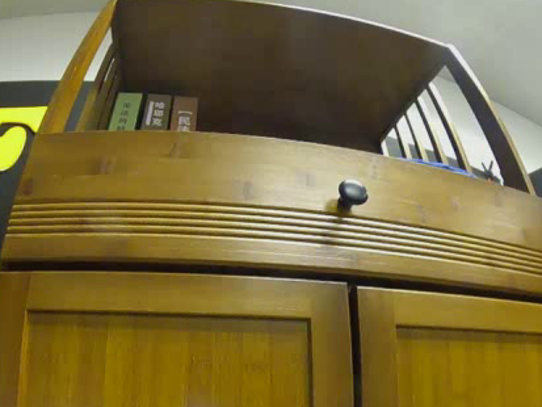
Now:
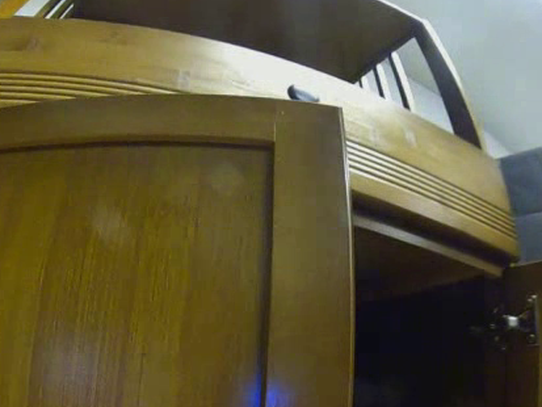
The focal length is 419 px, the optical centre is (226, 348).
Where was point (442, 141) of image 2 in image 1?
[486, 193]
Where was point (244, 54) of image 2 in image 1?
[296, 148]
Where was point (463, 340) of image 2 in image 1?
hidden
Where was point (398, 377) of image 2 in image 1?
out of view
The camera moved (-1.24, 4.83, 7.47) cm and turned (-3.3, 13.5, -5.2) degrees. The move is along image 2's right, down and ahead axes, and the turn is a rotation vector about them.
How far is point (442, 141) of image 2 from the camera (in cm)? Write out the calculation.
Match in image 1: (486, 193)
Lens distortion: too large to triangulate
Depth ≈ 33.4 cm
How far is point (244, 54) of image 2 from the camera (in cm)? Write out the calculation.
Match in image 1: (296, 148)
Lens distortion: too large to triangulate
Depth ≈ 26.7 cm
